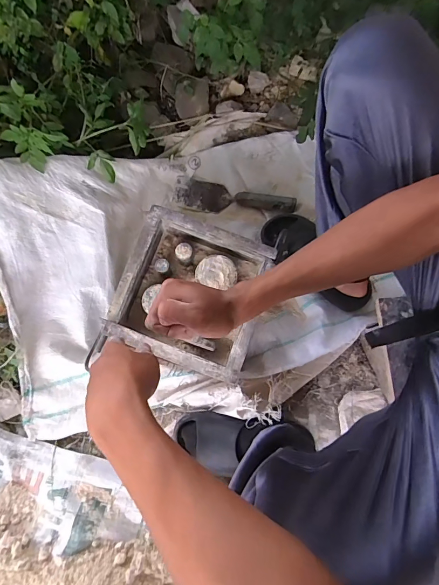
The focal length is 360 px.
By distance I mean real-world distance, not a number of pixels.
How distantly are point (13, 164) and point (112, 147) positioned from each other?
9.02 inches

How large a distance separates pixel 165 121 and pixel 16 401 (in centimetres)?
67.8

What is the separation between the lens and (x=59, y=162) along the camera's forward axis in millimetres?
650

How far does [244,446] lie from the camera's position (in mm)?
624

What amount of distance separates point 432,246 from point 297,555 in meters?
0.289

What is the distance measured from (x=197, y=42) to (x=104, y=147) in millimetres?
294

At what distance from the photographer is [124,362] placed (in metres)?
0.307

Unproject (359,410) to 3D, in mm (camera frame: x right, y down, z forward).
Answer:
(274, 231, 702)

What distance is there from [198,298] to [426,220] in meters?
0.226

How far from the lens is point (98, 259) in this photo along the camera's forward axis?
0.688m

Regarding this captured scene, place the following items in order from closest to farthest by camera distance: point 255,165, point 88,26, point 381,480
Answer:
point 381,480 < point 88,26 < point 255,165

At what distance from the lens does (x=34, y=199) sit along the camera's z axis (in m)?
0.643

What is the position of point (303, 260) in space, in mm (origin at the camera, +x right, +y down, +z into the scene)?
(85, -32, 363)

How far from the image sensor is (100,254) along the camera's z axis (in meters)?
0.690

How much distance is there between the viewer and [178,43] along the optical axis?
83.6 centimetres

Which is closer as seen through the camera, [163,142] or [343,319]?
[343,319]

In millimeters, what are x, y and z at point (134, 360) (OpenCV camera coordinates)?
(-75, 60, 316)

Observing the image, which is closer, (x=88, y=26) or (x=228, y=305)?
(x=228, y=305)

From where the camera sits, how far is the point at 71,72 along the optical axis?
0.653m

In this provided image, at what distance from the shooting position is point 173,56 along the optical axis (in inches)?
31.90

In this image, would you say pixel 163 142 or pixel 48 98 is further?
pixel 163 142

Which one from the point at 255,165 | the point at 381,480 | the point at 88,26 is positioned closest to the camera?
the point at 381,480

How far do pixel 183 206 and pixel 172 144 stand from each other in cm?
14.9
